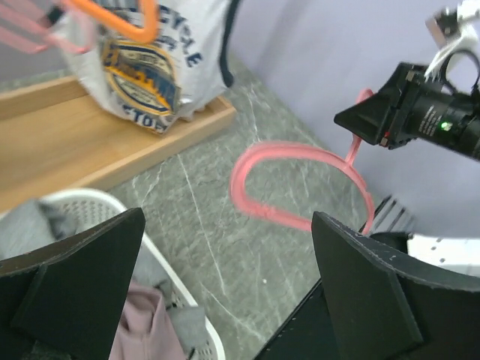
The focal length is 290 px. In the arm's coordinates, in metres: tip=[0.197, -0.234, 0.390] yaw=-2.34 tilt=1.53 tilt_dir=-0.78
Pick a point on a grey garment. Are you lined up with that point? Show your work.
Grey garment: pixel (27, 230)
Where the gripper would land if lowered vertically: (159, 312)
Error right in the image ≈ -0.165 m
Error up in the image ≈ 0.080 m
Image right, in the arm's axes = (cos(yaw), sin(yaw)) = (cos(-2.34), sin(-2.34)) = (-0.696, -0.718)
Image up, in the arm's axes = (-sin(yaw), cos(yaw)) = (0.718, -0.696)
Move = error right · image right + error up · image up = -0.165 · (-0.696, -0.718) + 0.080 · (0.718, -0.696) = (0.172, 0.063) m
Target = tip + move = (0.197, -0.234) + (0.172, 0.063) = (0.369, -0.171) m
Distance to move = √(0.172² + 0.063²) = 0.183 m
Lined up (within 0.02 m)? 0.183 ≥ 0.02, so no
